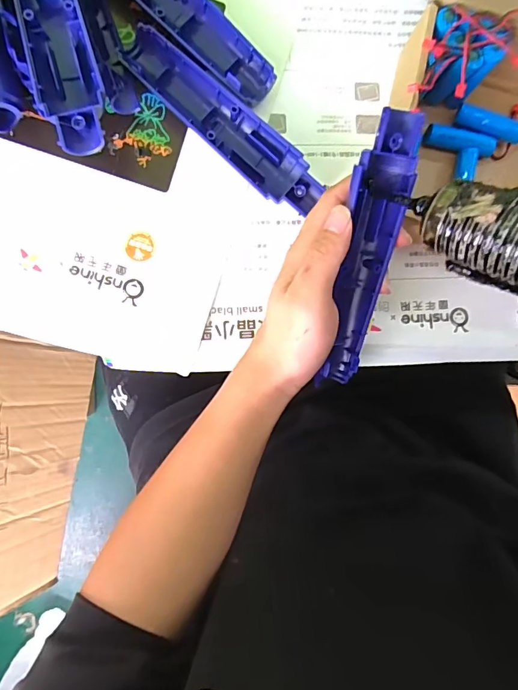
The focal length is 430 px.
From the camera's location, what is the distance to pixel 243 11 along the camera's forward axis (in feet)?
1.039

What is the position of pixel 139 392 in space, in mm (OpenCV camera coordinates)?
(-134, 53, 476)

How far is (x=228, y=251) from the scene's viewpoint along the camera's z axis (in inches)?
12.29

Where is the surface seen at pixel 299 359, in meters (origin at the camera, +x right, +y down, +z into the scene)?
(0.023, 0.008, 0.244)

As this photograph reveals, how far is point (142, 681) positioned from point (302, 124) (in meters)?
0.367

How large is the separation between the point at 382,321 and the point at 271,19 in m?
0.241

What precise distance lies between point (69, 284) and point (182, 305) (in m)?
0.079

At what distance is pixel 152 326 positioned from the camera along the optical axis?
30.4 centimetres

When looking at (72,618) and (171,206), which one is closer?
(72,618)

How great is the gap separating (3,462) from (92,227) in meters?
0.318

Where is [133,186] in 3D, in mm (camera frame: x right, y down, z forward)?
(-91, -115, 308)

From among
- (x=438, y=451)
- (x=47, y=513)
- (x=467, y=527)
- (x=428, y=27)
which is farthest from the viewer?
(x=47, y=513)

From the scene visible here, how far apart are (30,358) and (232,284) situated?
1.015 feet

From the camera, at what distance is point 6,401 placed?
0.464 m

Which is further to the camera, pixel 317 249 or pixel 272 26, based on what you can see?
pixel 272 26

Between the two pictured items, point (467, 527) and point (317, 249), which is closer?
point (317, 249)

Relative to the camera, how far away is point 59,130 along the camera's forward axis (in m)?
0.256

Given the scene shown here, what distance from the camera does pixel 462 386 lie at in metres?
0.393

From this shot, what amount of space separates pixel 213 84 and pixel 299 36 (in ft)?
0.271

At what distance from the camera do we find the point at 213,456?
10.27 inches

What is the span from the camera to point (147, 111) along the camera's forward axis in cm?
30.9

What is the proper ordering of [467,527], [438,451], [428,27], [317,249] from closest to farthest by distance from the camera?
[317,249] < [428,27] < [467,527] < [438,451]

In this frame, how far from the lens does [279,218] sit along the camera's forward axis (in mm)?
315
